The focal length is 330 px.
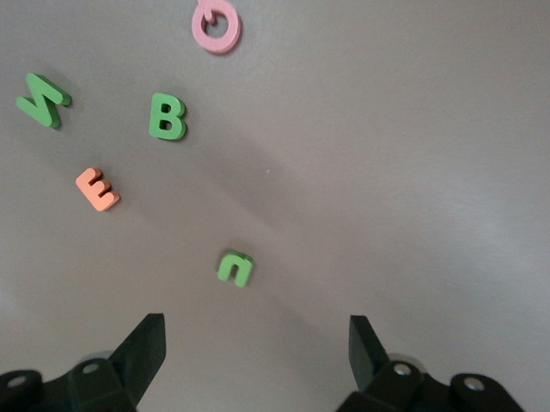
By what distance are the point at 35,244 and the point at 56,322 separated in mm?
75

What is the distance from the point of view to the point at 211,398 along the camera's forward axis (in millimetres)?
300

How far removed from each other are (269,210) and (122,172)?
0.120 metres

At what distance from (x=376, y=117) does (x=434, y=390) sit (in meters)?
0.175

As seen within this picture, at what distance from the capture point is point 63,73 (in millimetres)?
249

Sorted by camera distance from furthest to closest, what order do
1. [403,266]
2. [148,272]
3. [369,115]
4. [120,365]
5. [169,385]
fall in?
[169,385] > [148,272] > [403,266] > [369,115] > [120,365]

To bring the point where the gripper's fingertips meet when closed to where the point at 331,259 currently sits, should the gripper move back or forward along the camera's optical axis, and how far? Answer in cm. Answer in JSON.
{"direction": "forward", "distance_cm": 9.1}

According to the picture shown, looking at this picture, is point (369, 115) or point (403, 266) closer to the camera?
point (369, 115)

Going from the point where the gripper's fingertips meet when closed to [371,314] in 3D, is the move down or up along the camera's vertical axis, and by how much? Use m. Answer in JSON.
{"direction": "down", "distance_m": 0.021}

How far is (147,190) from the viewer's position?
26.2cm

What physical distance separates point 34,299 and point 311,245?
0.838 feet

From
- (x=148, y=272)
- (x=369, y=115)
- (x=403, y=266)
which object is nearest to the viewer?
(x=369, y=115)

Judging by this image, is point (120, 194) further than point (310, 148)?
Yes

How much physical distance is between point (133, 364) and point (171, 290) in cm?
16.4

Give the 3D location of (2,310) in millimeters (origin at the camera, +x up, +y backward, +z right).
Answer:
(-93, -306, -255)

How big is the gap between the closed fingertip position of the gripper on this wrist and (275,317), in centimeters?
11.2

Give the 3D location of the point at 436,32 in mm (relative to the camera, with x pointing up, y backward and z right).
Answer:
(114, -212, 102)

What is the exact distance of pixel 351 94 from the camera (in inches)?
8.93

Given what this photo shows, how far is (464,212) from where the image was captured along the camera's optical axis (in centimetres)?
23.5

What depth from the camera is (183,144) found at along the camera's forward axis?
0.819 ft

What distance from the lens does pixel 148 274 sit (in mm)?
278

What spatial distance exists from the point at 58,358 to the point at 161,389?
103mm

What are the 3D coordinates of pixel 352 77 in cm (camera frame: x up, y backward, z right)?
(8.9, -22.4, 5.1)

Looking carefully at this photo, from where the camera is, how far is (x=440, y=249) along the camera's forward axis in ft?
0.798

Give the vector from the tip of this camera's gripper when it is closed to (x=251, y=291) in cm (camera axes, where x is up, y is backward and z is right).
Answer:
(-0.4, -10.6, -1.1)

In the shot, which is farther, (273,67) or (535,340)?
(535,340)

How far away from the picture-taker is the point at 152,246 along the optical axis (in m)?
0.272
